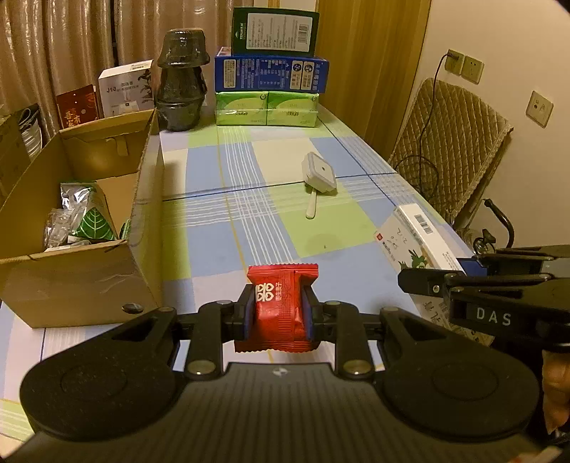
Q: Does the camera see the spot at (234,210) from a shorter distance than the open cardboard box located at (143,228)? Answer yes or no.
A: No.
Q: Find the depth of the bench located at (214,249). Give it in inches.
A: 14.2 in.
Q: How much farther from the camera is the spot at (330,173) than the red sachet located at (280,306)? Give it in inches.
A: 13.4 in.
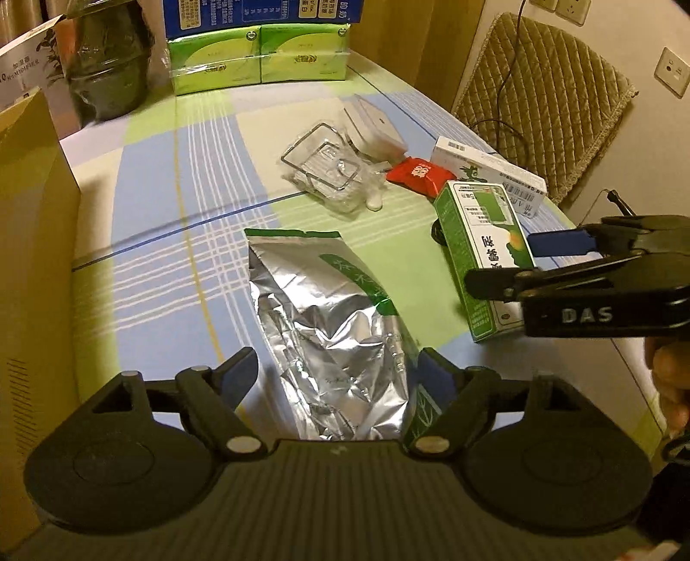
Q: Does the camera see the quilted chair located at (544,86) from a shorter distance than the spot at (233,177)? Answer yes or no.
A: No.
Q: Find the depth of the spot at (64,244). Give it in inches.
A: 7.6 in.
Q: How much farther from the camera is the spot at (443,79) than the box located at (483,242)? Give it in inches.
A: 23.9 in.
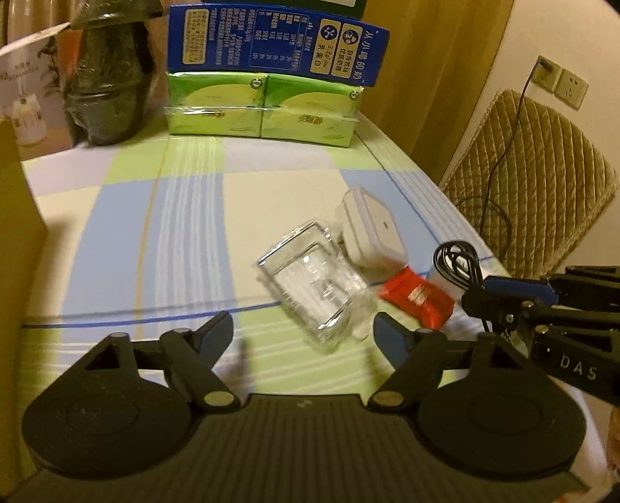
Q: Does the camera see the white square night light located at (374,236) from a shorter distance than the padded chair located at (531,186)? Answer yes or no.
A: Yes.
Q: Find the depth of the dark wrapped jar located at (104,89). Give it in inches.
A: 9.9 in.
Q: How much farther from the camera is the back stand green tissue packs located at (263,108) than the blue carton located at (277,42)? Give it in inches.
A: 2.3 in.
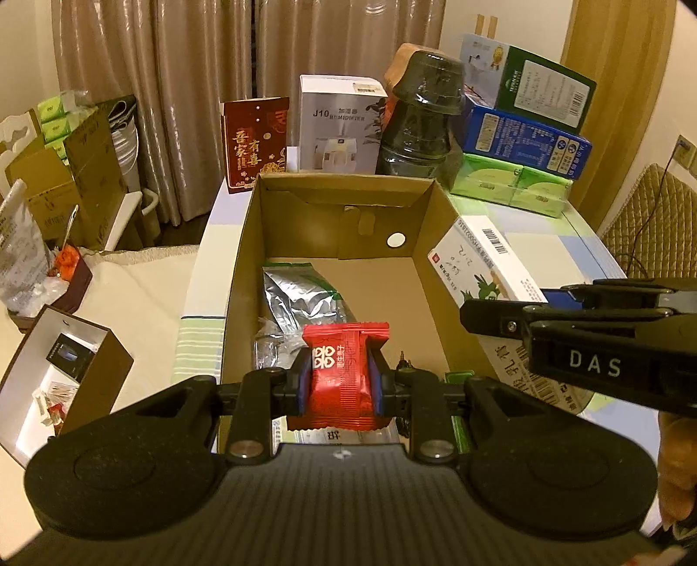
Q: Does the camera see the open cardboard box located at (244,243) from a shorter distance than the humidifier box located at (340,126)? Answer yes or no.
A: Yes.
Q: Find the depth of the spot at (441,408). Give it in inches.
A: 3.0 in.
